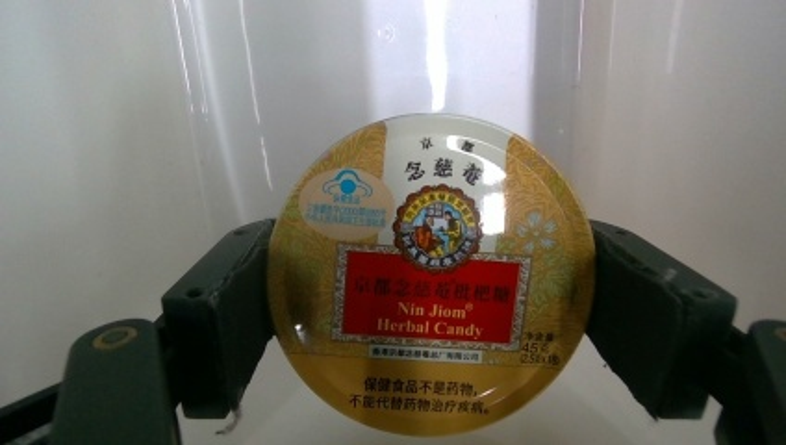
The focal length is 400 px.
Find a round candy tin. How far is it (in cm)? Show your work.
Location: (432, 260)
Edge pixels: (269, 275), (592, 275)
Size in pixels = 592 - 269 = 323 px
Physical size ~ 5.9 cm
Depth = focal length * physical size / size in pixels = 400 * 5.9 / 323 = 7.3 cm
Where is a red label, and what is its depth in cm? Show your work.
Location: (405, 301)
Edge pixels: (343, 292), (521, 304)
Size in pixels = sqrt((521 - 343)**2 + (304 - 292)**2) = 178 px
Physical size ~ 3.3 cm
Depth = focal length * physical size / size in pixels = 400 * 3.3 / 178 = 7.4 cm
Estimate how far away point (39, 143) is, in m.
0.148
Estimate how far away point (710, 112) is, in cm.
16.8
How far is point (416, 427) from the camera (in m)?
0.077
